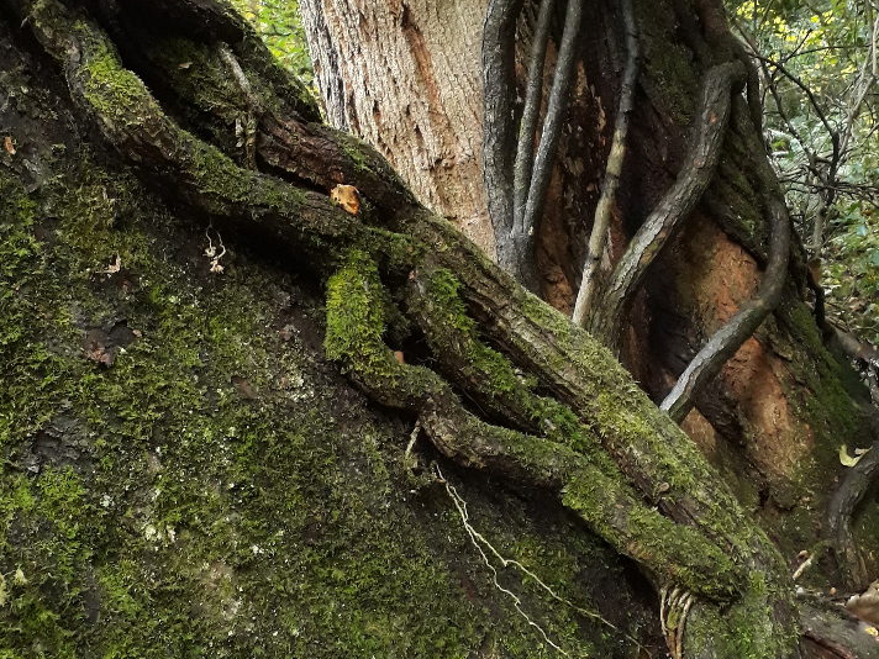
**what is distance of the tree branch near (x=511, y=443) to the camera
Roughly is fine. Spell it out.**
Forty-seven inches.

